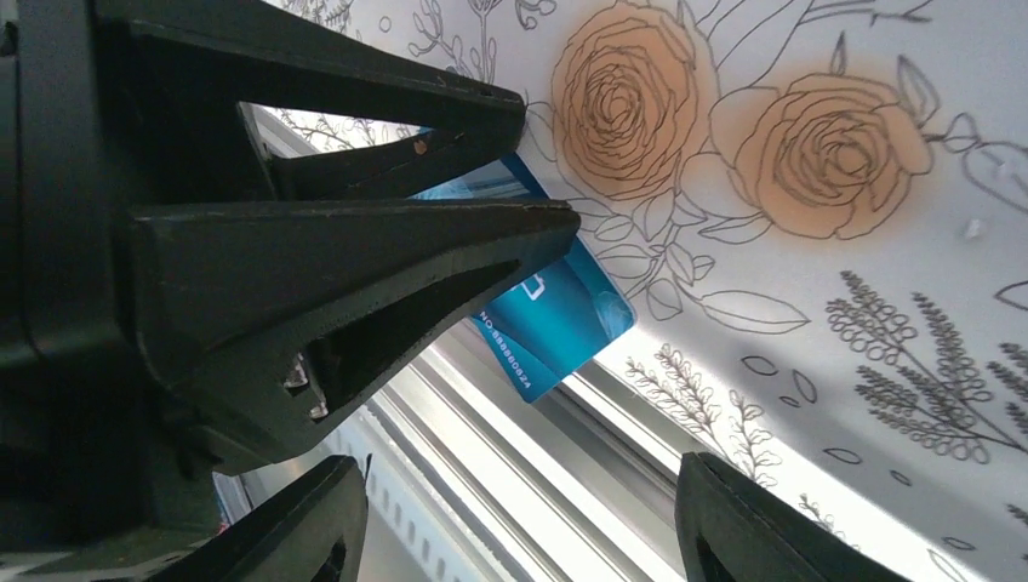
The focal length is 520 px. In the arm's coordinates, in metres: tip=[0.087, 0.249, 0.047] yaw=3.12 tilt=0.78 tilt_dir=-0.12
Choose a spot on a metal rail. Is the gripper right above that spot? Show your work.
Metal rail: at (510, 448)
Going straight down, the gripper lands at: (656, 390)
Error right in the image ≈ -0.048 m
Error up in the image ≈ -0.040 m
Image right, in the arm's axes = (cos(yaw), sin(yaw)) = (cos(3.12), sin(3.12)) = (-1.000, 0.022)
Image up, in the arm's axes = (-sin(yaw), cos(yaw)) = (-0.022, -1.000)
Move = error right · image right + error up · image up = -0.048 · (-1.000, 0.022) + (-0.040) · (-0.022, -1.000) = (0.049, 0.039) m
New position = tip + move = (0.087, 0.249) + (0.049, 0.039) = (0.136, 0.288) m
Distance to move = √(0.049² + 0.039²) = 0.063 m
Lined up (within 0.02 m)? 0.063 ≥ 0.02, so no
